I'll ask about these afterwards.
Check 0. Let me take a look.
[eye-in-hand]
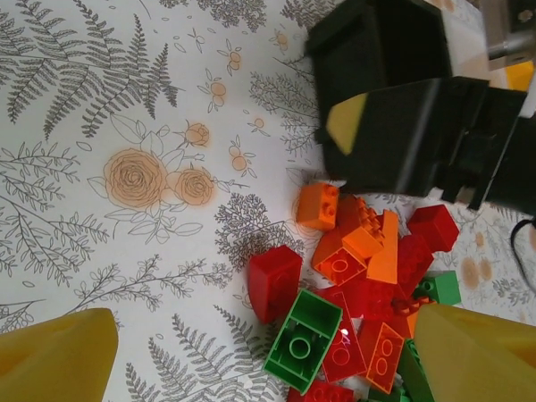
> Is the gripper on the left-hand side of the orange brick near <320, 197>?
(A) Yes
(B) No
(A)
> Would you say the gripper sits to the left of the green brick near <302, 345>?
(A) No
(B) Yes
(B)
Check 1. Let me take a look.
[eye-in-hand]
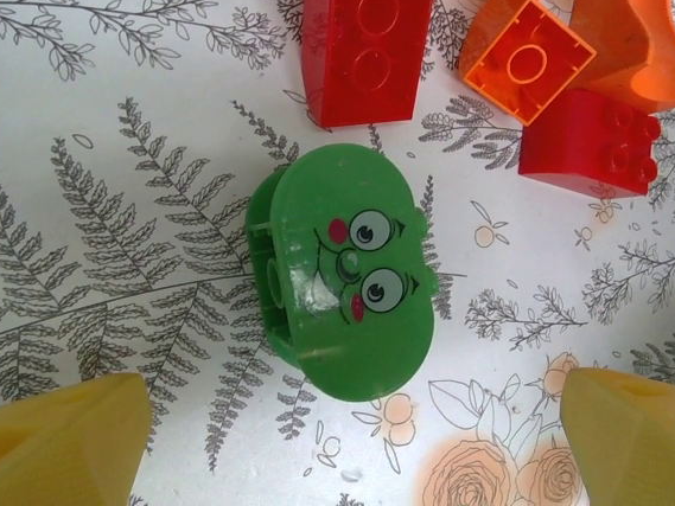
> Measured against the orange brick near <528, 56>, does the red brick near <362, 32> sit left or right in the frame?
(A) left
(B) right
(A)
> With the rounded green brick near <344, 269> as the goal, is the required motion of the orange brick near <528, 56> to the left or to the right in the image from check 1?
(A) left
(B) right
(A)
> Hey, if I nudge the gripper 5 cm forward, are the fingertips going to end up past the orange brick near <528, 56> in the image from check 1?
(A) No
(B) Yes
(A)
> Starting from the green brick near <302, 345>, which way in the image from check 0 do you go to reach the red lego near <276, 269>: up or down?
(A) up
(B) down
(A)
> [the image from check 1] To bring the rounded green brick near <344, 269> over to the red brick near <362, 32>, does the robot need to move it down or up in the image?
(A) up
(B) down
(A)
